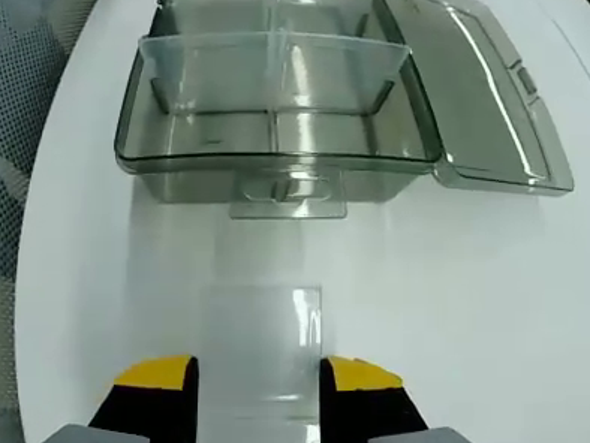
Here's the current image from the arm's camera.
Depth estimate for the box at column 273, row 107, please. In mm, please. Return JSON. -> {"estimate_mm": 154}
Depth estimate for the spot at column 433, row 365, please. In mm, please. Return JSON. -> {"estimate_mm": 129}
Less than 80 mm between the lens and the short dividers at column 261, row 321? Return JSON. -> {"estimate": false}
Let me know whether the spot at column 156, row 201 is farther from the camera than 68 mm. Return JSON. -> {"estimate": true}
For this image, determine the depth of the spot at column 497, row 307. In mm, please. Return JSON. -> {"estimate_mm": 140}
